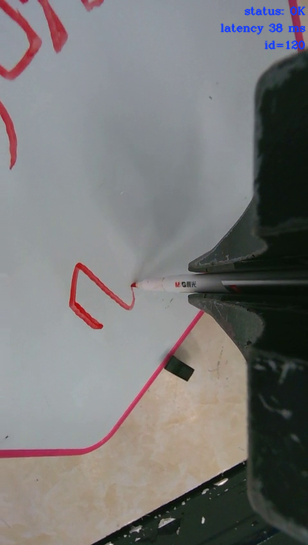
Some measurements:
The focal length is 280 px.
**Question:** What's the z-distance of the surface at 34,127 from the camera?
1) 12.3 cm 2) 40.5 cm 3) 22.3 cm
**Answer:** 1)

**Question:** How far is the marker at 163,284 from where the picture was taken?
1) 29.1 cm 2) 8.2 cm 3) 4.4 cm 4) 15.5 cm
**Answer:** 4)

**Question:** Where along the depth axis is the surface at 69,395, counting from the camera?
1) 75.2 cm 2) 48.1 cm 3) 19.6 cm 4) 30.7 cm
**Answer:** 3)

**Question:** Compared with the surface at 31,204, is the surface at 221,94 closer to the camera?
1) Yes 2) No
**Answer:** 2)

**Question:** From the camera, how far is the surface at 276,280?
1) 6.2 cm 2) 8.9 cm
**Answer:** 2)

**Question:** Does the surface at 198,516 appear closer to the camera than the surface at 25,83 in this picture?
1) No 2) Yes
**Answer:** 1)

